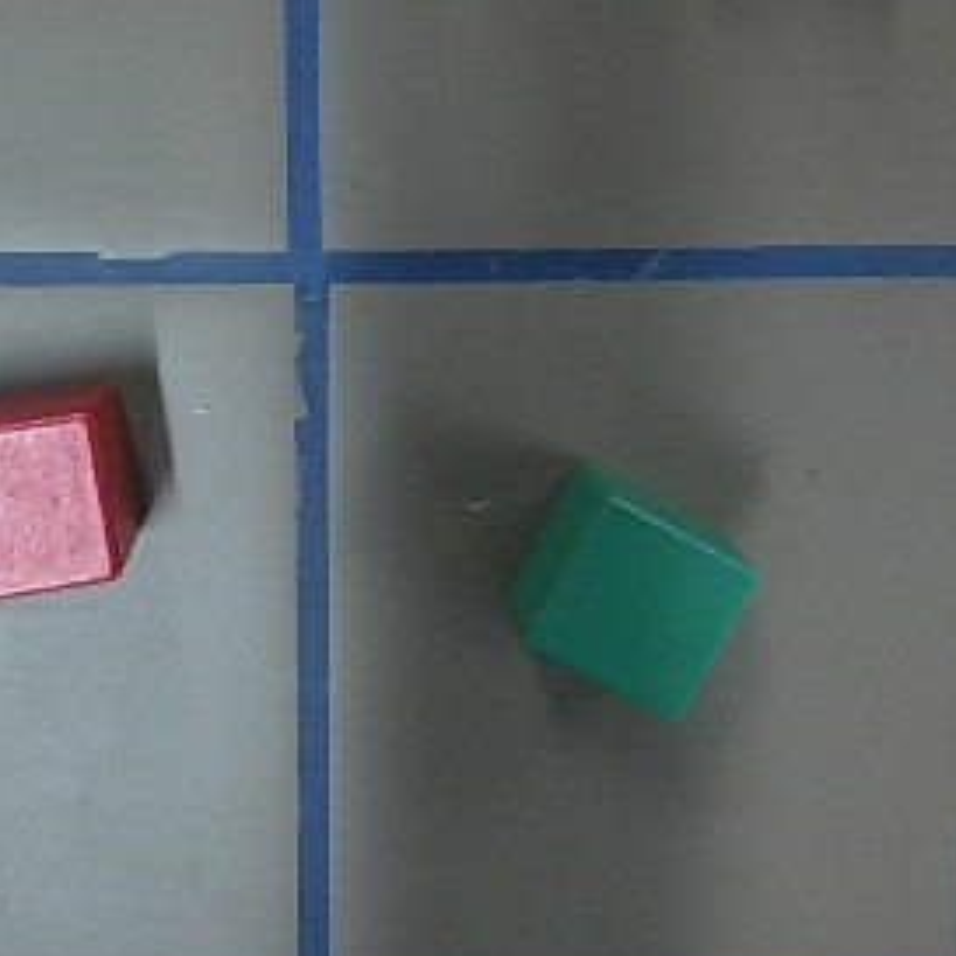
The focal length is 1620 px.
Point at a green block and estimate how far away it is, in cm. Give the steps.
Pixel: (628, 597)
Opposite edges: (588, 674), (671, 508)
Span in the image = sqrt((671 - 588)**2 + (674 - 508)**2) = 186 px
True span ~ 5.2 cm
Distance from the camera = focal length * true span / span in the image = 1620 * 5.2 / 186 = 45.3 cm
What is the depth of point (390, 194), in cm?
48.8
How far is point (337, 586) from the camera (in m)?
0.501
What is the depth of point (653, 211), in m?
0.489
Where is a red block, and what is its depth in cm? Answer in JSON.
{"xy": [29, 474], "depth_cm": 44.9}
